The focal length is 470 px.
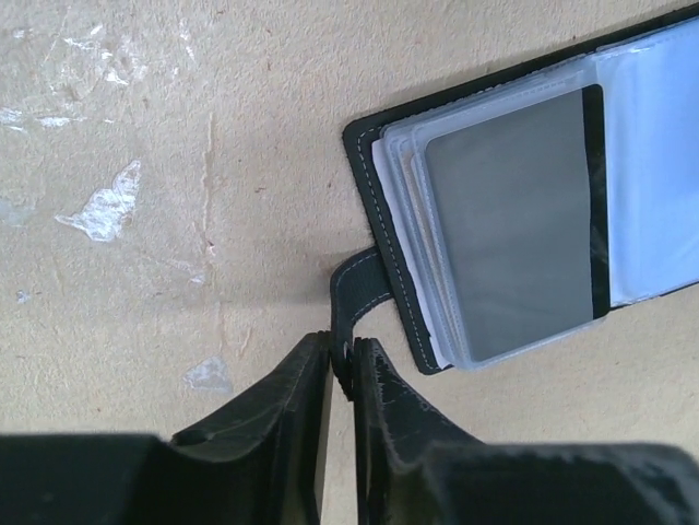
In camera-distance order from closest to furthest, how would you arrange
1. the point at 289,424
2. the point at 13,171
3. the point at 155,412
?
the point at 289,424, the point at 13,171, the point at 155,412

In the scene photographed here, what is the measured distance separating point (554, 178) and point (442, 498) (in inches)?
5.29

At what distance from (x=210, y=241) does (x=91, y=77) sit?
56 millimetres

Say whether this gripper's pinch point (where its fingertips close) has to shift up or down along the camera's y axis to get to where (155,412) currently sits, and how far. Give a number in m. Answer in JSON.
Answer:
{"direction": "down", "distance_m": 0.033}

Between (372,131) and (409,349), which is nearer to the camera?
(372,131)

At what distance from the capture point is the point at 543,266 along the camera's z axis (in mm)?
159

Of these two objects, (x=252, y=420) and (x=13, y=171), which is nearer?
(x=252, y=420)

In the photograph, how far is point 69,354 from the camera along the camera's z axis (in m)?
0.17

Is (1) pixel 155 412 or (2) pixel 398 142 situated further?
(1) pixel 155 412

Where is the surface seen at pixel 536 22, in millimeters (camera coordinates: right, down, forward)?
(55, -70, 135)

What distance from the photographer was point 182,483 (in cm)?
4.1

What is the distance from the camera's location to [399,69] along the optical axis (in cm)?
13.7

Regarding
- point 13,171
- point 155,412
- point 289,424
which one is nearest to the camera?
point 289,424

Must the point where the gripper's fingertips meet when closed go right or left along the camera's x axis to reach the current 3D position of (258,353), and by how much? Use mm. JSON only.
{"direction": "left", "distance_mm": 32}

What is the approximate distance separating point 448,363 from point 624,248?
0.250ft

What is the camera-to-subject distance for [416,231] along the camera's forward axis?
14.9cm

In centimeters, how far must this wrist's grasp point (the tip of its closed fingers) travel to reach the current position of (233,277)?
4.4

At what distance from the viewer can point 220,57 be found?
0.424 feet

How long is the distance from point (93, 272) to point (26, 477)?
13.6 cm

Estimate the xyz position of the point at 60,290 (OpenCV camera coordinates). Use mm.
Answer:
(-93, 9, 155)

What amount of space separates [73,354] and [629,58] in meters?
0.20

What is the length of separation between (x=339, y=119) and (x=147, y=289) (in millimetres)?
84

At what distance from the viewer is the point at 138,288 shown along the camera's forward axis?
0.519ft

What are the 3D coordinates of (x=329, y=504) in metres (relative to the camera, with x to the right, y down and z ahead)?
(-0.010, 0.116, 0.225)

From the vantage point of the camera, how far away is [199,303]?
164 millimetres

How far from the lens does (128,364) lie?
6.75 inches

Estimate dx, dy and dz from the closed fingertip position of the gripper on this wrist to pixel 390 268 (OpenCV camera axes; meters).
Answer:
(0.016, -0.023, 0.012)
